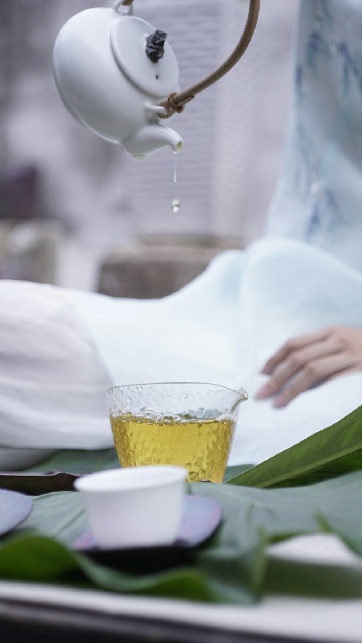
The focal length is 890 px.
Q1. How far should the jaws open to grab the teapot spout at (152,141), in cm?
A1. About 2.4 cm, judging by the image.

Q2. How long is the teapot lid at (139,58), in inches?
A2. Around 2.8 in, longest side.

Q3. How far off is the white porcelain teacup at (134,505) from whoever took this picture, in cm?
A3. 44.9 cm.

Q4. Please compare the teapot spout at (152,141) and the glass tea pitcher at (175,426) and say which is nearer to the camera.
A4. the glass tea pitcher

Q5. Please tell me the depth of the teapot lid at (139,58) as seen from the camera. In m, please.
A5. Approximately 0.699 m.

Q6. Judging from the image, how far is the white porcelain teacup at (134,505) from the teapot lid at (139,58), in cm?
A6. The distance is about 39.0 cm.

